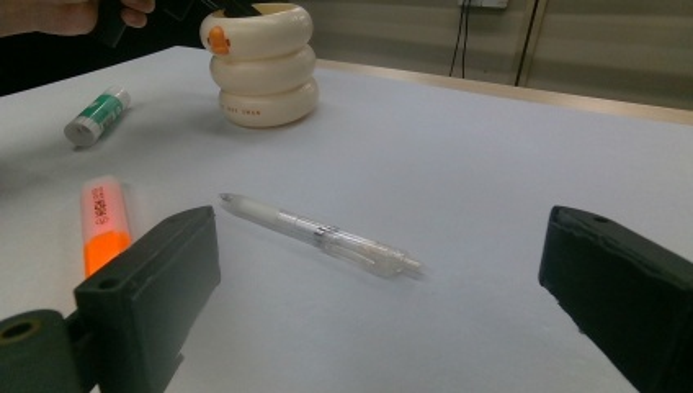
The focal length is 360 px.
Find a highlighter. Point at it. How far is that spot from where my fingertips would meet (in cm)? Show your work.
Where the fingertips would meet: at (374, 216), depth ≈ 11.2 cm
Highlighter: at (105, 216), depth ≈ 22.4 cm
Ahead = object depth - fingertip depth = 22.4 - 11.2 = 11.2 cm
Right of the fingertips ≈ -16.2 cm
Down from the fingertips ≈ 0.7 cm
Distance = sqrt(ahead^2 + right^2 + down^2) = sqrt(11.2^2 + (-16.2)^2 + 0.7^2) = 19.7 cm
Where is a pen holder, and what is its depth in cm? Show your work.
Position in the image: (263, 59)
Edge pixels: (212, 74), (315, 56)
Span in the image = sqrt((315 - 212)^2 + (74 - 56)^2) = 105 px
Physical span ≈ 9.5 cm
Distance from the camera = focal length * physical span / span in the image = 360 * 9.5 / 105 = 32.6 cm
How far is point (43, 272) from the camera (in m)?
0.206
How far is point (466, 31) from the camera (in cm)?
135.4
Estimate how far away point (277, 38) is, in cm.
29.5
